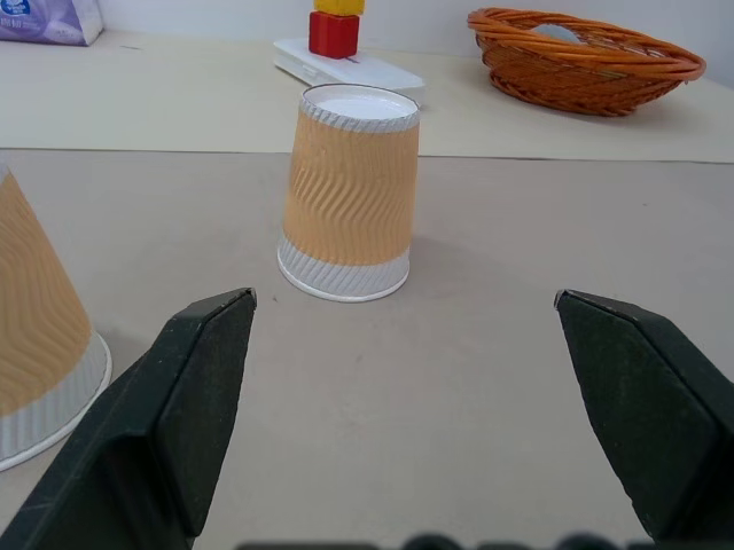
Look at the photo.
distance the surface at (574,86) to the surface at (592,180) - 17.5 cm
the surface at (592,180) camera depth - 37.0 cm
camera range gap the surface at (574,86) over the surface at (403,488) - 33.8 cm
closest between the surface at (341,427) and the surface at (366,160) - The surface at (341,427)
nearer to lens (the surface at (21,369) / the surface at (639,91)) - The surface at (21,369)
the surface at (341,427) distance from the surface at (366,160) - 10.8 cm
